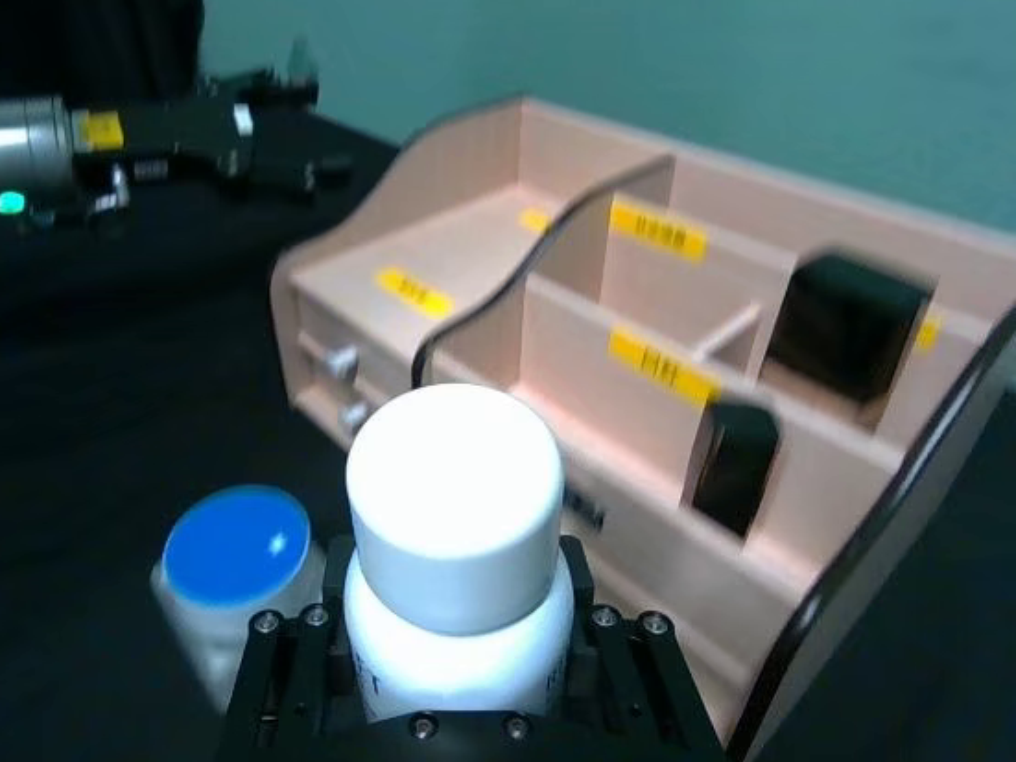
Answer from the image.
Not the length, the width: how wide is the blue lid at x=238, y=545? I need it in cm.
roughly 5.3 centimeters
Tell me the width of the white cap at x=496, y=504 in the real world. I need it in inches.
My estimate is 1.3 inches.
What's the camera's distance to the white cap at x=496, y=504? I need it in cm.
Depth: 11.3 centimeters.
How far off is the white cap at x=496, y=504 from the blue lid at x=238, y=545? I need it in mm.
About 184 millimeters apart.
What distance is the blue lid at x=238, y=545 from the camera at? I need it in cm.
27.0 centimeters.
